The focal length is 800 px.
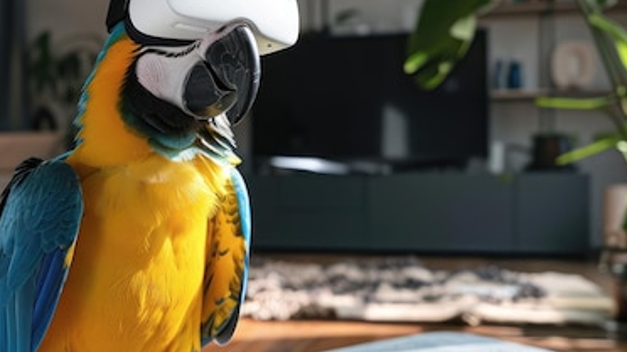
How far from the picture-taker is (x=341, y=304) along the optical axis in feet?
7.04

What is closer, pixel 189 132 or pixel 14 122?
pixel 189 132

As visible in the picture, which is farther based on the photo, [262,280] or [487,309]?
[262,280]

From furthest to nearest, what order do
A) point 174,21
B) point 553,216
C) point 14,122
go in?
point 14,122 → point 553,216 → point 174,21

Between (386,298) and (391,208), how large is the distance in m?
1.88

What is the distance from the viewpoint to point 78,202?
0.63 meters

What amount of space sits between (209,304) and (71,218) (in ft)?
0.63

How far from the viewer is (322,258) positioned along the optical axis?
12.8 feet

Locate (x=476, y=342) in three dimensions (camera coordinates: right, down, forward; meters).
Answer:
(0.25, 0.25, 1.25)

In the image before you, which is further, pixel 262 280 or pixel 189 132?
pixel 262 280

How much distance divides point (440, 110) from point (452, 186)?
18.4 inches

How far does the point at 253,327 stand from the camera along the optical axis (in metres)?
1.92

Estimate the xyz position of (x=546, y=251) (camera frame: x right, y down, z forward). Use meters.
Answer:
(1.14, 0.37, 4.06)

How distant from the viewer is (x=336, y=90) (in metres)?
4.52

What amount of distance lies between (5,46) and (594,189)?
149 inches

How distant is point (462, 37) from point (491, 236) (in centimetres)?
252

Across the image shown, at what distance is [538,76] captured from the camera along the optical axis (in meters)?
4.56

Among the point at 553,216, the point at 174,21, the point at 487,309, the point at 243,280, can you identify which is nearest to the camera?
the point at 174,21

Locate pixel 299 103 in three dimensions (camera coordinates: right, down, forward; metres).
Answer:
(-0.08, -0.41, 4.55)

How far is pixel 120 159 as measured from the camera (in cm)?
66

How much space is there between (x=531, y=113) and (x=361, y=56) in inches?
39.3

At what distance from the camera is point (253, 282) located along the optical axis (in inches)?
99.6

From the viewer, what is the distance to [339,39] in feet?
14.8
